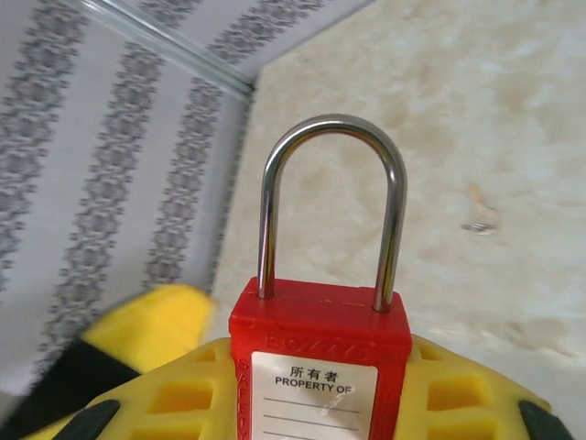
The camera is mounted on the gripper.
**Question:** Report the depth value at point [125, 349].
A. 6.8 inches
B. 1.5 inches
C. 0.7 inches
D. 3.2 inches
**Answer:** A

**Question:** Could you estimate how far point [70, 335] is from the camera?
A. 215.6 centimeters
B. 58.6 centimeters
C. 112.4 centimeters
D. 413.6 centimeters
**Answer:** B

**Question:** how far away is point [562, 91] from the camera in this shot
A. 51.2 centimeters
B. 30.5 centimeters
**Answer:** B

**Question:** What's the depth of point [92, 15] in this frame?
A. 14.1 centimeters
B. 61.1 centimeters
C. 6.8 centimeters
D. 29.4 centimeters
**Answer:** B

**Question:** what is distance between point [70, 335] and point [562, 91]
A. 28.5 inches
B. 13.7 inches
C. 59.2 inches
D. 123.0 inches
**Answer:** A

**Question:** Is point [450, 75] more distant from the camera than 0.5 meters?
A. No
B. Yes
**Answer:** A

